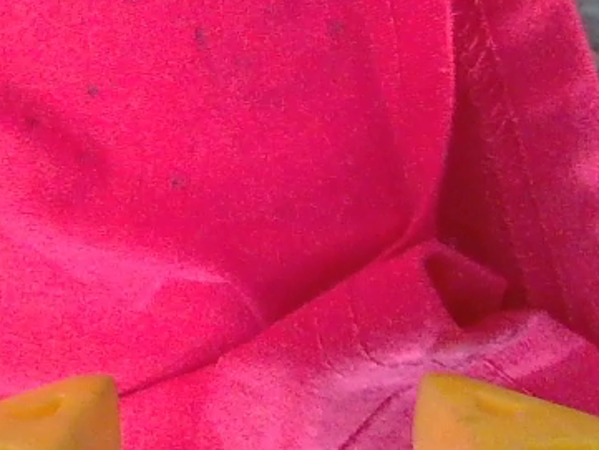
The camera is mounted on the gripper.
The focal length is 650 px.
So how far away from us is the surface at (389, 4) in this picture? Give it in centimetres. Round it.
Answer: 11cm.
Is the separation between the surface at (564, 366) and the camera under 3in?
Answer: No.
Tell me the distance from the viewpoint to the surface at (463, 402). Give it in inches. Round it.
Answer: 3in.
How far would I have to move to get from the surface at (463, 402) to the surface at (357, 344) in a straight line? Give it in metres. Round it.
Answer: 0.03m.
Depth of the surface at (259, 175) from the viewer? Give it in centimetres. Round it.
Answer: 13cm.
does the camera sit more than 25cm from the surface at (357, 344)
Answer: No.
